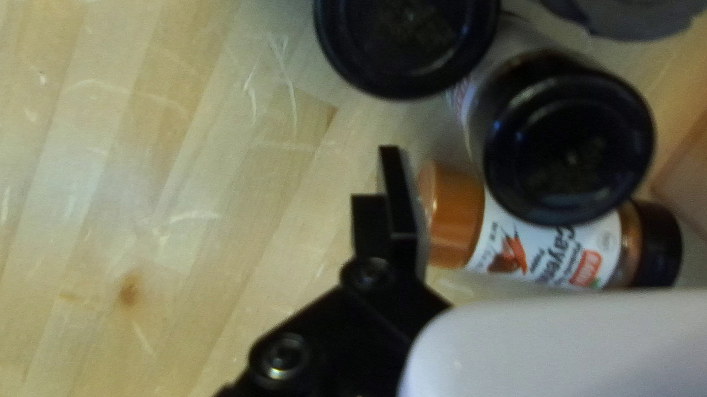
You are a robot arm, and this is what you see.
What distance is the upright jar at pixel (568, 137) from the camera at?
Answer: approximately 148 millimetres
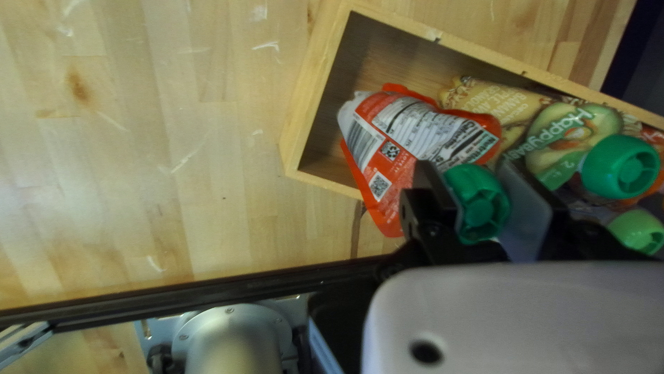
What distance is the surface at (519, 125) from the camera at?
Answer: approximately 247 millimetres
